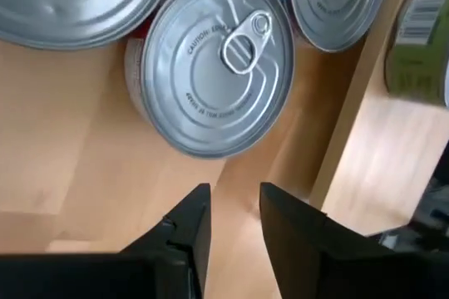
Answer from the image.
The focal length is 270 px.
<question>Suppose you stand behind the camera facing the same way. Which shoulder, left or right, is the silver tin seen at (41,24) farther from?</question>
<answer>Right</answer>
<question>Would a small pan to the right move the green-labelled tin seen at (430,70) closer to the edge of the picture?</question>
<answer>No</answer>
